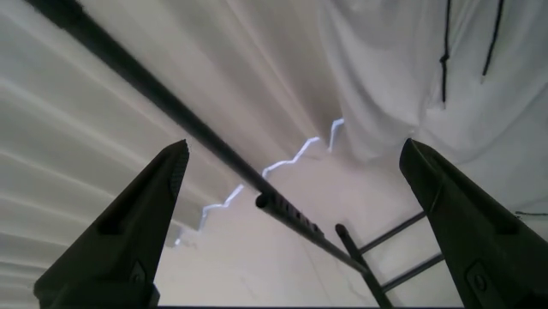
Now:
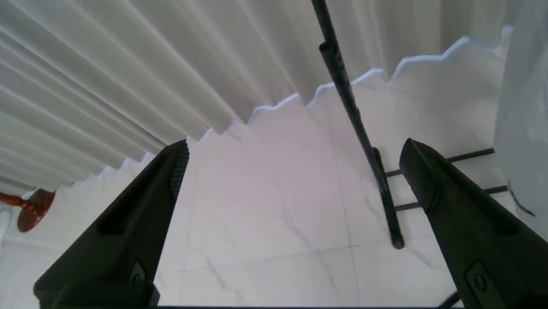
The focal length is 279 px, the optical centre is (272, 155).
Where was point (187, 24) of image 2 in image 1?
[102, 157]
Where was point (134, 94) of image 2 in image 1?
[57, 244]
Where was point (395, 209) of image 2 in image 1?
[382, 290]
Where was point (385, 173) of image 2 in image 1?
[359, 250]
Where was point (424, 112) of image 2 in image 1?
[371, 172]
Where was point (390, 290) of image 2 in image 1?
out of view
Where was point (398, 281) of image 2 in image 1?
out of view
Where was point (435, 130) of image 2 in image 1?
[389, 190]
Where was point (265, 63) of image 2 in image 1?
[200, 167]
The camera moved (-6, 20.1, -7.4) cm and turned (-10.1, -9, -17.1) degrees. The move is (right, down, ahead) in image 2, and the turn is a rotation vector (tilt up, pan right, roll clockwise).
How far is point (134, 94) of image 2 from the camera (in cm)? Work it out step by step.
In image 1: (57, 244)
Lens distortion: small
With the camera's turn undone = (57, 244) rotated by (10.1, 9, 17.1) degrees = (115, 134)
Shift in y = 134 - 94 = 40 px
Pixels from centre = 134 - 155 = -21 px
Depth = (focal length * move down - pixels from centre * move ahead) / shift = (279 * 20.1 - (-21) * (-7.4)) / 40 = (5607.9 - 155.4) / 40 = 5452.5 / 40 = 136.3 cm
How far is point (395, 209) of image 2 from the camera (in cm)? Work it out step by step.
In image 1: (382, 290)
Lens distortion: small
With the camera's turn undone = (382, 290) rotated by (10.1, 9, 17.1) degrees = (386, 272)
Shift in y = 272 - 209 = 63 px
Pixels from centre = 272 - 155 = 117 px
Depth = (focal length * move down - pixels from centre * move ahead) / shift = (279 * 20.1 - 117 * (-7.4)) / 63 = (5607.9 - (-865.8)) / 63 = 6473.7 / 63 = 102.8 cm
